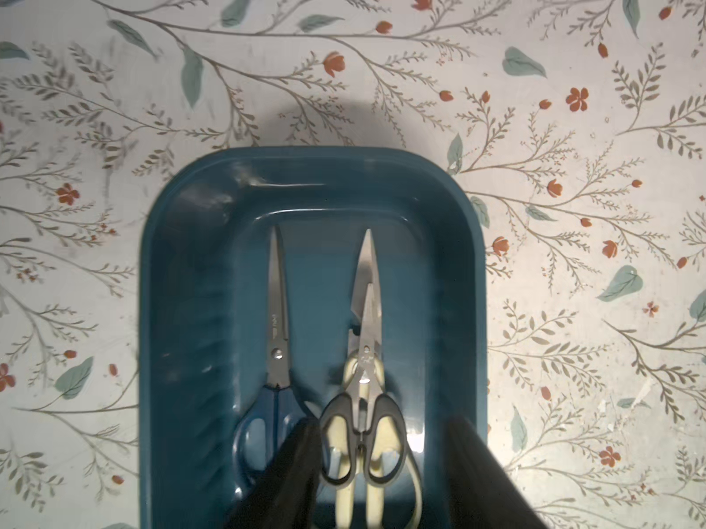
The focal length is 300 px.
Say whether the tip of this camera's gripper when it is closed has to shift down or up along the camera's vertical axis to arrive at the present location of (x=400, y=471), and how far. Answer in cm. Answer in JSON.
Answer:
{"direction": "down", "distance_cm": 7.4}

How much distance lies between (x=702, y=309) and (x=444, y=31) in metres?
0.258

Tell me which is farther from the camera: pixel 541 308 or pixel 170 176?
pixel 170 176

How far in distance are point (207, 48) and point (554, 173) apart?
0.256 m

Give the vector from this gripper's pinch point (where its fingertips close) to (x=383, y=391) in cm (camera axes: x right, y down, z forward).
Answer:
(1.3, 2.8, 9.9)

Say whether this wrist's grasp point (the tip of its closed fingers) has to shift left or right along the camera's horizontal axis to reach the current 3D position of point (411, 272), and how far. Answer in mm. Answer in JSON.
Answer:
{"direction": "right", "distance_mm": 33}

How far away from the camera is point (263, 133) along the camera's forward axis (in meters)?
0.213

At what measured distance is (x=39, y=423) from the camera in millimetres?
226

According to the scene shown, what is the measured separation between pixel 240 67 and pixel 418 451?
279 millimetres

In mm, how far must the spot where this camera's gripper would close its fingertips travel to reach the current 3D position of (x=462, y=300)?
84

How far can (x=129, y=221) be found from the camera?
220 mm

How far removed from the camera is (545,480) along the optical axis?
0.649ft

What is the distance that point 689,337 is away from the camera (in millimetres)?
189

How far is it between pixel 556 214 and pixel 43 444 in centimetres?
38.8

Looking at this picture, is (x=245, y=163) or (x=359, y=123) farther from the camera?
(x=359, y=123)

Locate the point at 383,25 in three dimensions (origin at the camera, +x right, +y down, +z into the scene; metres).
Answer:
(0.022, -0.156, 0.205)

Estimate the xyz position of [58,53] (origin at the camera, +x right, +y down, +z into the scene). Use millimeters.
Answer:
(-201, -137, 223)

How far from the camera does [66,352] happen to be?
0.224 meters

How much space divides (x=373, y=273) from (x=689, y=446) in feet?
0.825

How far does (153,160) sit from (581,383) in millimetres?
333

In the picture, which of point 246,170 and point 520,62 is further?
point 520,62

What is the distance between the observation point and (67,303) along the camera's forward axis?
0.224m

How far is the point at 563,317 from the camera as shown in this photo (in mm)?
196

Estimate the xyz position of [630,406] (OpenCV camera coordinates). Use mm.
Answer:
(196, 94, 192)

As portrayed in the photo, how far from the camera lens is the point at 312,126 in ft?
0.688
